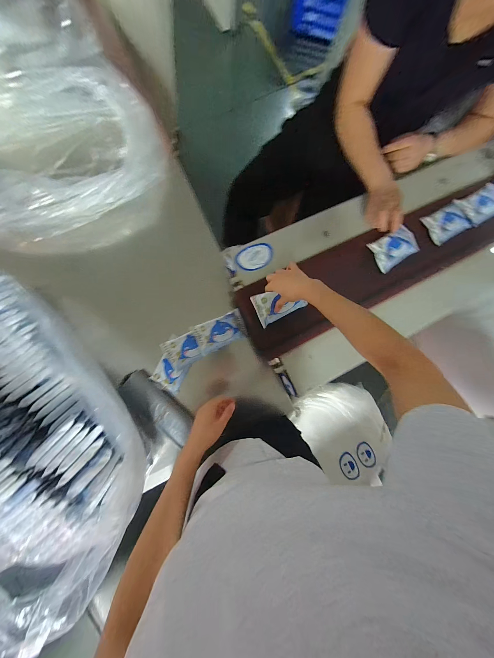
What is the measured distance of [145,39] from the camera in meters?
0.793

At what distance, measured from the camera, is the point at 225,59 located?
5.702ft

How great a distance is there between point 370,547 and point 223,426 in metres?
0.311

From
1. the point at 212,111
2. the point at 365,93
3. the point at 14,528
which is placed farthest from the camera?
the point at 212,111

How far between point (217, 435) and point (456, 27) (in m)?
0.988

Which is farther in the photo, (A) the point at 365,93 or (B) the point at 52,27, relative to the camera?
(B) the point at 52,27

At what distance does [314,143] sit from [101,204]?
0.755 metres

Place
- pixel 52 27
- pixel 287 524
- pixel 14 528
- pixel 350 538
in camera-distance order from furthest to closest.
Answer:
pixel 52 27 > pixel 14 528 > pixel 287 524 > pixel 350 538

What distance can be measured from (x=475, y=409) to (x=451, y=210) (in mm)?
1398

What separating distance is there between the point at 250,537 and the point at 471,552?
157 millimetres

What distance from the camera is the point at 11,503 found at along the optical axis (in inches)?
16.90

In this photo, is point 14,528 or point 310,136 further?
point 310,136

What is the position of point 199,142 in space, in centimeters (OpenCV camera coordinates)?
(-26.6, -105.1, 127.3)

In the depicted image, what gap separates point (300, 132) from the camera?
0.824 metres

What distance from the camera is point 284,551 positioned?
184 millimetres

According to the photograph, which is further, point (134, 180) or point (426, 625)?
point (134, 180)

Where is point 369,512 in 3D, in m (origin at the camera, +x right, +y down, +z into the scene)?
(0.096, 0.144, 0.177)

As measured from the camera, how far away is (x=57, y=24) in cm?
65.2

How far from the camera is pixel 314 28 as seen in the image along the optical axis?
1.602 m

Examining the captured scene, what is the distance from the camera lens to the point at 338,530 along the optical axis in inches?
7.04

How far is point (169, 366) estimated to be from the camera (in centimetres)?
60.6

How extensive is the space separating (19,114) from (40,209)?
314 millimetres

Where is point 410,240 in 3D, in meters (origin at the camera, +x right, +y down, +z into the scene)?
(0.466, -0.251, 0.645)
